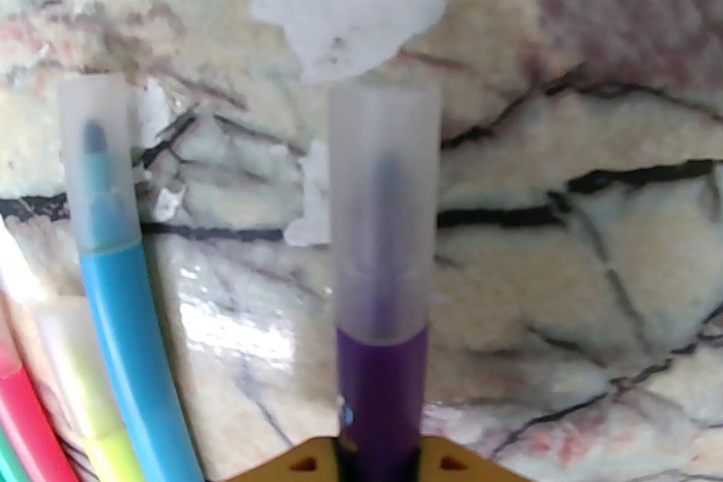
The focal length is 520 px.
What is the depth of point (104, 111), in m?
0.09
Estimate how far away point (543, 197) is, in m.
0.10
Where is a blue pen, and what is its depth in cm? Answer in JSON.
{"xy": [92, 102], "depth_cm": 9.2}
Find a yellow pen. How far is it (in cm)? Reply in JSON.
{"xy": [65, 323], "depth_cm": 10.3}
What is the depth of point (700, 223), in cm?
9.7
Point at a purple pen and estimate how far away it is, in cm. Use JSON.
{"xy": [383, 126], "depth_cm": 6.8}
